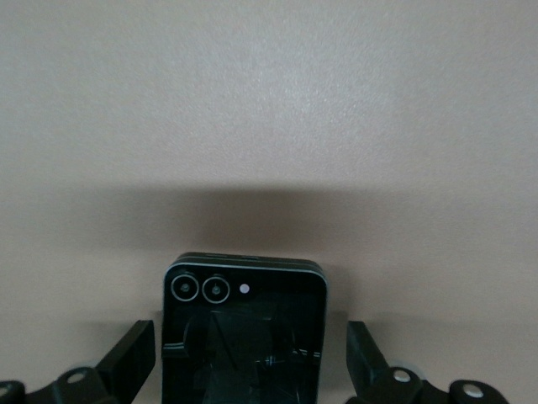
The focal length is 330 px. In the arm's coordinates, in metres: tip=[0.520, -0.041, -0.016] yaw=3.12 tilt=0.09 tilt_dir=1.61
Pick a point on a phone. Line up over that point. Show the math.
Phone: pixel (244, 316)
Where the gripper would land: (251, 329)
Error right in the picture ≈ 0.000 m
Error up in the picture ≈ 0.023 m
Picture right, in the arm's axes = (cos(yaw), sin(yaw)) = (cos(3.12), sin(3.12)) = (-1.000, 0.022)
Picture up, in the arm's axes = (-sin(yaw), cos(yaw)) = (-0.022, -1.000)
Move = error right * picture right + error up * picture up = 0.000 * (-1.000, 0.022) + 0.023 * (-0.022, -1.000) = (-0.001, -0.023) m
New position = tip + move = (0.520, -0.041) + (-0.001, -0.023) = (0.519, -0.064) m
Length of the move = sqrt((-0.001)^2 + (-0.023)^2) = 0.023 m
Already lined up (within 0.02 m)? 0.023 >= 0.02, so no
